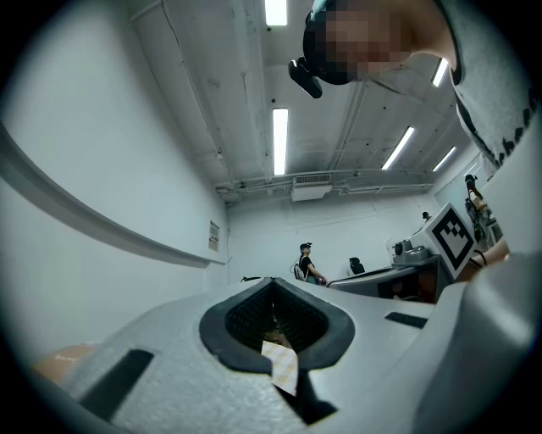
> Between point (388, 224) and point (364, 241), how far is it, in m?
1.124 metres.
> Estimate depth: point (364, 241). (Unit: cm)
287.3 centimetres.
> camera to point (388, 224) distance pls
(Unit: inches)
118.1 inches.
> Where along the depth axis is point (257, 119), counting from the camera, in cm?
180.5 centimetres.
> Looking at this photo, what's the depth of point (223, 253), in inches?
106.5 inches.
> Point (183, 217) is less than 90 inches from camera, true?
Yes.
